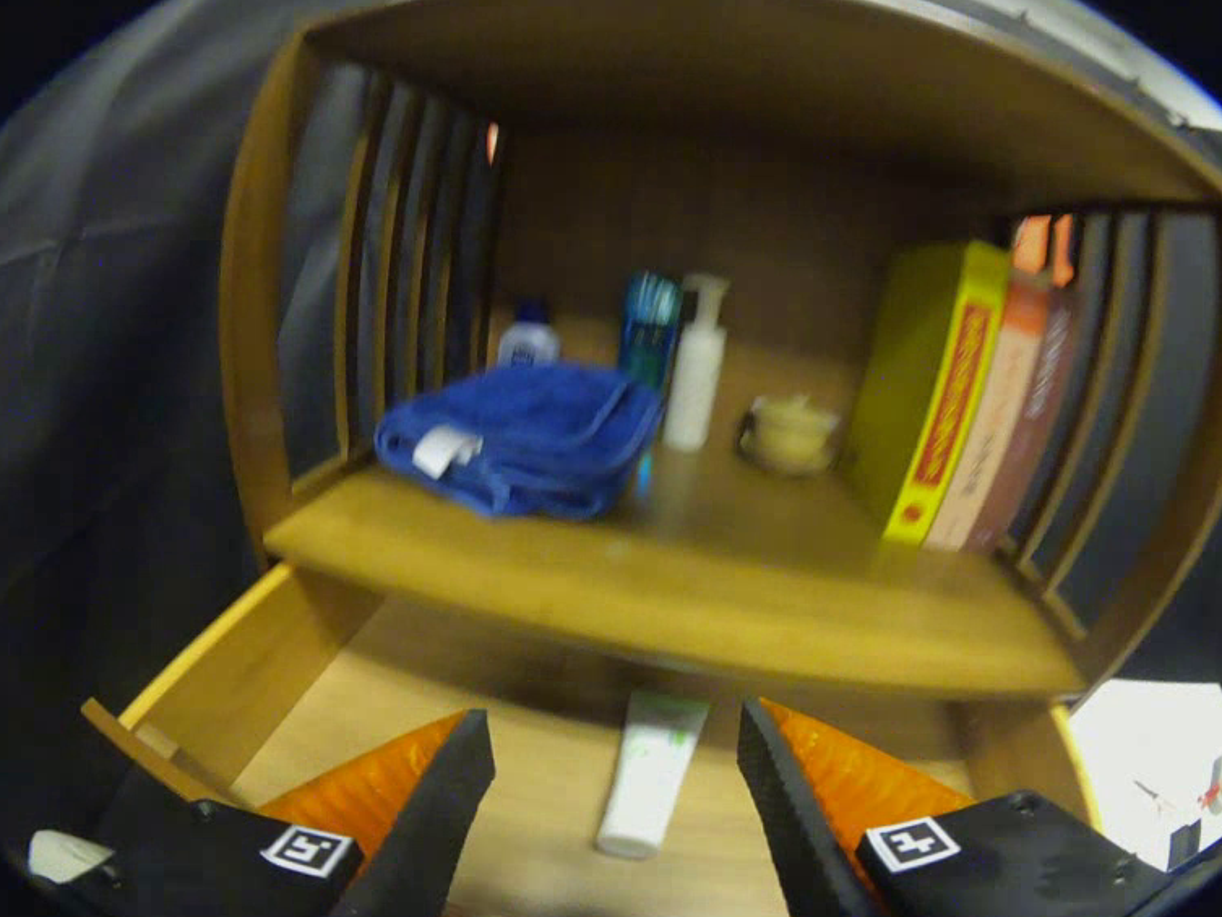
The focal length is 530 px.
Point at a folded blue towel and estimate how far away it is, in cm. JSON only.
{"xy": [523, 437], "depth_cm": 35.2}
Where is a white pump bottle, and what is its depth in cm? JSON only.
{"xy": [695, 365], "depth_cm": 48.2}
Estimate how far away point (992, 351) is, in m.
0.309
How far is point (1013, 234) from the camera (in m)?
0.357
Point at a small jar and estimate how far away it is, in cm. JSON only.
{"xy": [789, 432], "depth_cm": 46.8}
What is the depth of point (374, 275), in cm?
33.4
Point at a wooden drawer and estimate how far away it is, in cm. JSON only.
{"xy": [255, 680], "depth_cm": 26.0}
